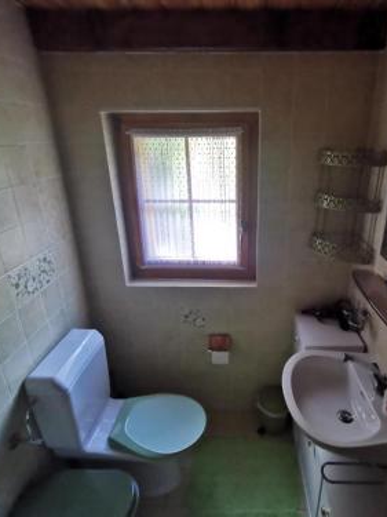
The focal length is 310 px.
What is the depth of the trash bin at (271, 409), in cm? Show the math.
Opposite edges: (269, 385), (274, 434)
Actual size ≈ 32.2 cm
Apparent size = √((274 - 269)² + (434 - 385)²) = 49 px
Distance from the camera = focal length · actual size / apparent size = 310 · 32.2 / 49 = 203.7 cm
